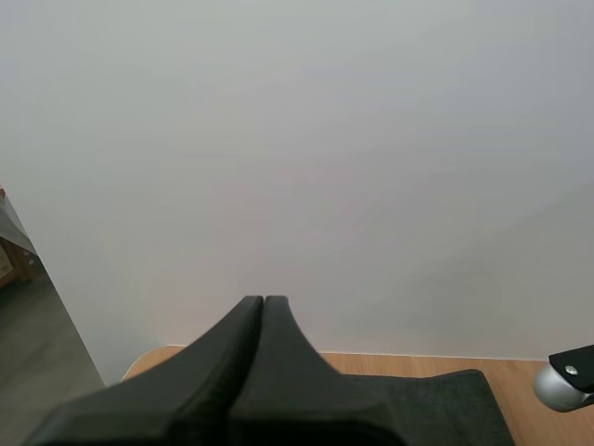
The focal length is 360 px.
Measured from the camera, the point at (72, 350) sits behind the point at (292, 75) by 126.5 centimeters.
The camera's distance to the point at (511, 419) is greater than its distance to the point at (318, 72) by 6.5 centimeters.
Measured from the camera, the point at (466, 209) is 40.7 centimeters away.
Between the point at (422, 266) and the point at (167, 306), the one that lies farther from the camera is the point at (167, 306).
